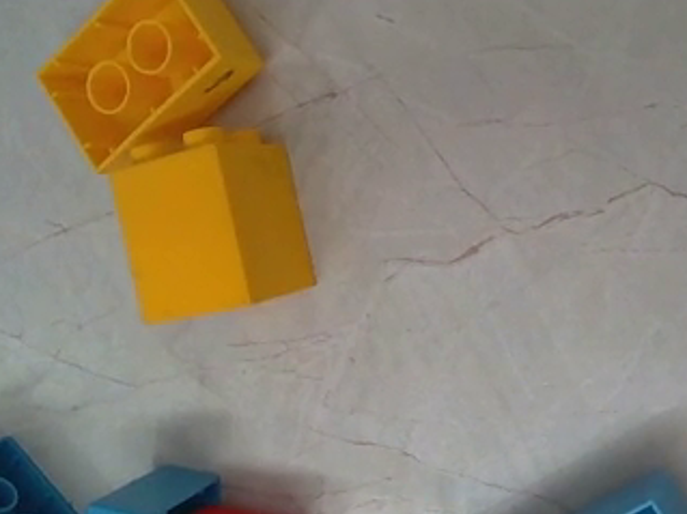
**Question:** Is the yellow lego seen at 158,61 closer to the image's right edge than to its left edge?
**Answer:** No.

**Question:** Assuming grippers parked at each side edge of the image and the closer one picks things up, will the left gripper pick up the yellow lego seen at 158,61?
**Answer:** Yes.

